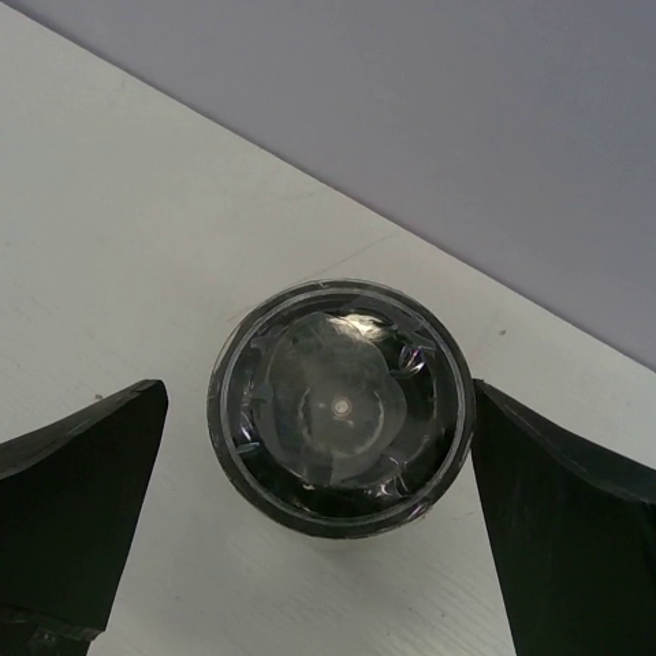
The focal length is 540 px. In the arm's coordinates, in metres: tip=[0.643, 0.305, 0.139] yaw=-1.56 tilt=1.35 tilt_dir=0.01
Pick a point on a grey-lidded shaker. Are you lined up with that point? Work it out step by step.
Grey-lidded shaker: pixel (336, 412)
Going straight down, the gripper lands at: (314, 395)
Gap right in the picture: about 0.006 m
Gap up in the picture: about -0.012 m
Picture right, in the arm's axes = (cos(yaw), sin(yaw)) = (cos(-1.56), sin(-1.56)) = (0.011, -1.000)
Picture up, in the arm's axes = (-sin(yaw), cos(yaw)) = (1.000, 0.011)
Move = gap right * picture right + gap up * picture up = 0.006 * (0.011, -1.000) + (-0.012) * (1.000, 0.011) = (-0.012, -0.006) m
Goal = tip + move = (0.643, 0.305) + (-0.012, -0.006) = (0.631, 0.299) m
Length of the move = sqrt((-0.012)^2 + (-0.006)^2) = 0.013 m
Lined up (within 0.02 m)? 0.013 < 0.02, so yes
